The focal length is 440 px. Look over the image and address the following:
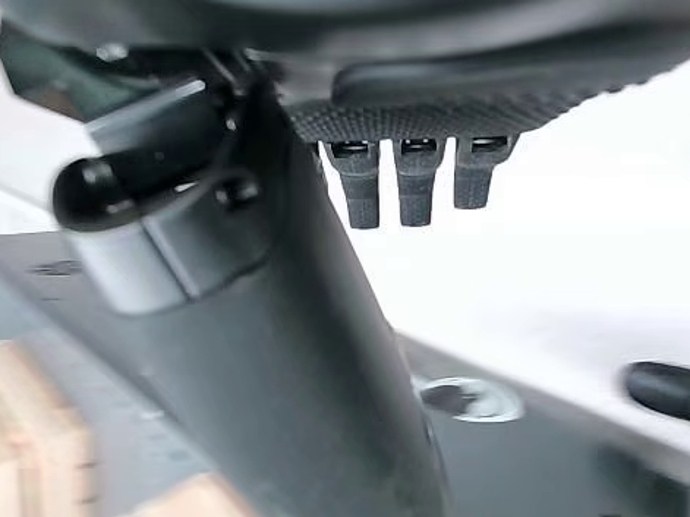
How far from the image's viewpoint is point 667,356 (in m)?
0.53

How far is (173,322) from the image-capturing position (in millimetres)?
62

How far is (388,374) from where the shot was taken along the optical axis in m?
0.09

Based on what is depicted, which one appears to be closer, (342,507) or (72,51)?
(72,51)

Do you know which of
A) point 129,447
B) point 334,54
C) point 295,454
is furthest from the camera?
point 129,447

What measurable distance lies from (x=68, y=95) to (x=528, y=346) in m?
0.66

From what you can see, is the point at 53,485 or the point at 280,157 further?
the point at 53,485

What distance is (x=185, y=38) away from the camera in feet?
0.18

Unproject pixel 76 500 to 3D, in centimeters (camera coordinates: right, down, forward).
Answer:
(-39.3, 35.5, 65.5)

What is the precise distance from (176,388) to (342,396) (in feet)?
0.09

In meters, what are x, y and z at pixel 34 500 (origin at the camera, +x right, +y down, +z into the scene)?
(-0.424, 0.331, 0.611)

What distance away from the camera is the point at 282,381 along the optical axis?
7.1 centimetres

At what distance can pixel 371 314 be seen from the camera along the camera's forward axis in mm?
85

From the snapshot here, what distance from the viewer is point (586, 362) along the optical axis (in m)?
0.59

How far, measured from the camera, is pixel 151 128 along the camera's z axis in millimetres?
66

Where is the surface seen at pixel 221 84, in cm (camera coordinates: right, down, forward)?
(-1.7, -2.5, 6.4)

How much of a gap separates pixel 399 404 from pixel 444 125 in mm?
57

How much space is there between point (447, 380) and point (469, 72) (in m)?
0.69

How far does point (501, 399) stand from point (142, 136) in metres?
0.67

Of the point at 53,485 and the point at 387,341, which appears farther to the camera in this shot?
the point at 53,485

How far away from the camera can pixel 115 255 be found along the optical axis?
0.06m

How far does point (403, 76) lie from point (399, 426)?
0.07m

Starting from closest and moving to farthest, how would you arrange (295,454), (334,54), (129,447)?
(334,54) → (295,454) → (129,447)
